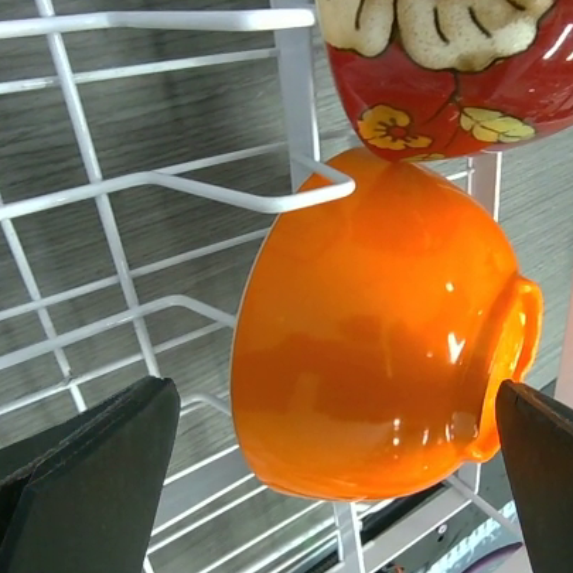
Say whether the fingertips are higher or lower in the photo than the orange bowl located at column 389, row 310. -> lower
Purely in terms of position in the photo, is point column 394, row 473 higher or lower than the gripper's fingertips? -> lower
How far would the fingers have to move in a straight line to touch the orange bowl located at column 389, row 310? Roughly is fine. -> ~3 cm
